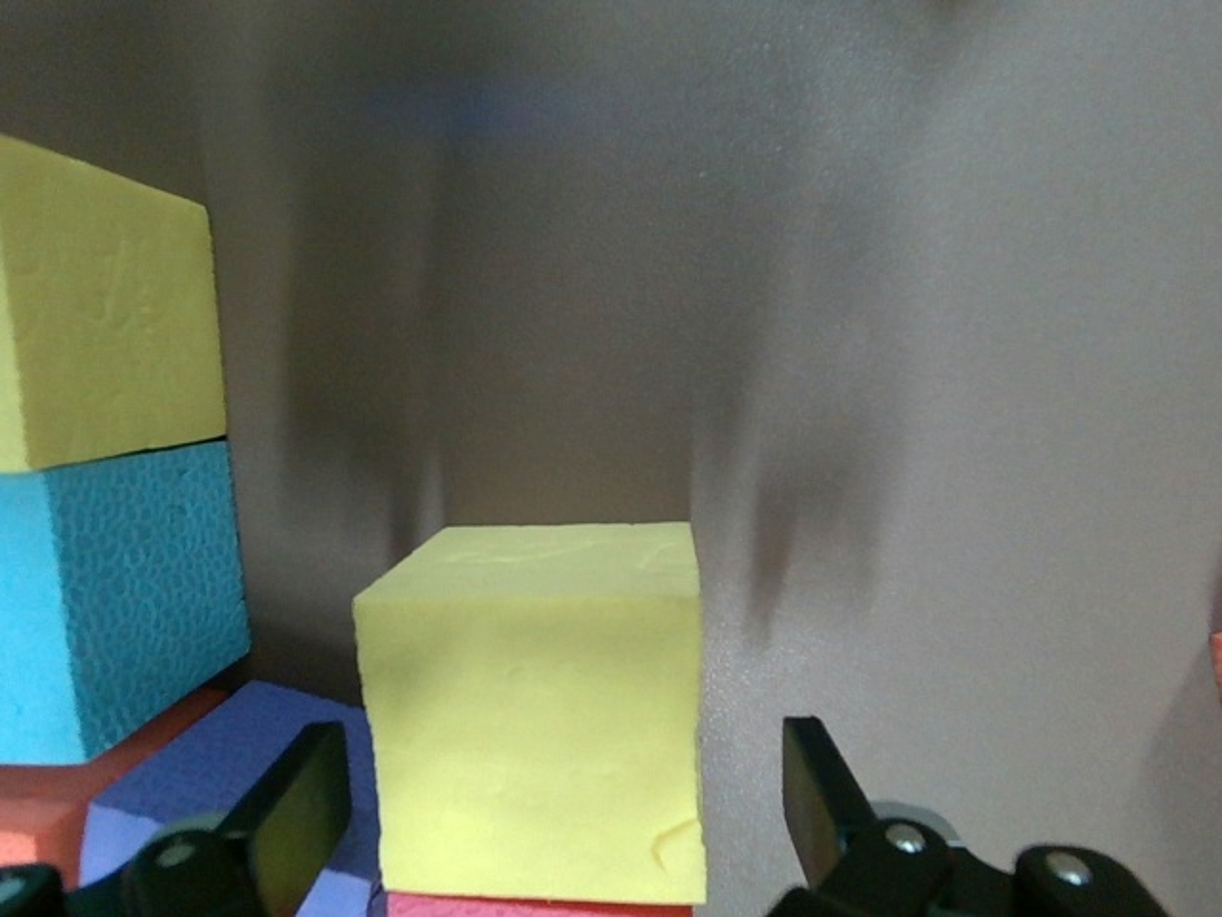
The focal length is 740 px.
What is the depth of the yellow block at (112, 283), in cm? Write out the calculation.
Physical span ≈ 5.8 cm
Edges: (112, 174), (112, 455)
Span in the image = 455 - 174 = 281 px
Distance = focal length × physical span / span in the image = 740 × 5.8 / 281 = 15.3 cm
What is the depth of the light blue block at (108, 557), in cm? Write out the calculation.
Physical span ≈ 5.7 cm
Edges: (97, 460), (128, 733)
Span in the image = √((128 - 97)² + (733 - 460)²) = 275 px
Distance = focal length × physical span / span in the image = 740 × 5.7 / 275 = 15.3 cm
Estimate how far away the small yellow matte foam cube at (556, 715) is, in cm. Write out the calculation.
Physical span ≈ 5.9 cm
Edges: (370, 718), (697, 713)
Span in the image = √((697 - 370)² + (718 - 713)²) = 327 px
Distance = focal length × physical span / span in the image = 740 × 5.9 / 327 = 13.4 cm
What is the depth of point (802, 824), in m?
0.13
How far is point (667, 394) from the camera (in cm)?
18.2
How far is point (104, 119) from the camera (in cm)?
18.5
